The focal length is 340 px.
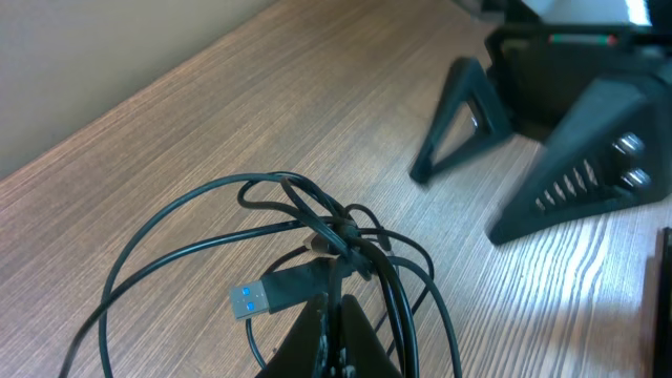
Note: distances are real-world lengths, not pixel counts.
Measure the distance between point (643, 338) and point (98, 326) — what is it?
0.631m

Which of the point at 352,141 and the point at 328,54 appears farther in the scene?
the point at 328,54

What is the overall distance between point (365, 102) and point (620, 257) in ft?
1.418

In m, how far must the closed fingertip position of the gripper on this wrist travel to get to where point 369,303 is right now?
0.304

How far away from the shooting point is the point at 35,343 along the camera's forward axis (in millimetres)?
305

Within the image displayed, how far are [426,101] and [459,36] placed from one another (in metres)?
0.206

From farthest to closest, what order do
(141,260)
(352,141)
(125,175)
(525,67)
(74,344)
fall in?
(352,141) → (125,175) → (141,260) → (74,344) → (525,67)

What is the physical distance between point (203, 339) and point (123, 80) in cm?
34.0

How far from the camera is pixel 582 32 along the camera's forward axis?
0.504 ft

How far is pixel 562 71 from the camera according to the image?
6.31 inches

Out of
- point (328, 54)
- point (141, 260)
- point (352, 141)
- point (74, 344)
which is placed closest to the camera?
point (74, 344)

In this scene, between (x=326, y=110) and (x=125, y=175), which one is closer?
(x=125, y=175)

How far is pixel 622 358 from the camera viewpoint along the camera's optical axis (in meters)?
0.412

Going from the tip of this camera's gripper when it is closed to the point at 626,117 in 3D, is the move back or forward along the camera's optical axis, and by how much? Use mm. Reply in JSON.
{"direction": "forward", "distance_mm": 32}

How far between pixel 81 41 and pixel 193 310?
316 mm

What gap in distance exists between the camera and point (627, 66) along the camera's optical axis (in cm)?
13.0

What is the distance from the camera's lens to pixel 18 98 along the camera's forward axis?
0.347 metres

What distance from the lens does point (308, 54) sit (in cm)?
55.0

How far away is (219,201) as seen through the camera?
0.404 meters

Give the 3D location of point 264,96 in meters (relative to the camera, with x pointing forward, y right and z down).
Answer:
(0.491, -0.105, -0.136)

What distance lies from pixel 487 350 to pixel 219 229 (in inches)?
13.16

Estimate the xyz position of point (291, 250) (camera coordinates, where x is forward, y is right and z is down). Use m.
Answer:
(0.393, -0.052, 0.070)

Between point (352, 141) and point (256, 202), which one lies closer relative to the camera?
point (256, 202)

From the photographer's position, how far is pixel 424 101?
553mm

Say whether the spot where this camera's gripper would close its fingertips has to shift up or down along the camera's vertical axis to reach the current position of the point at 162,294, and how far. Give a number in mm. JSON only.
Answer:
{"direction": "down", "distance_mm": 73}

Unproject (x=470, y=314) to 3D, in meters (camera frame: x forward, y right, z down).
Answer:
(0.400, 0.159, 0.147)

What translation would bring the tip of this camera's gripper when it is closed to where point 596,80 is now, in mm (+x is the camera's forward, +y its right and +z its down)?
(40, 105, -78)
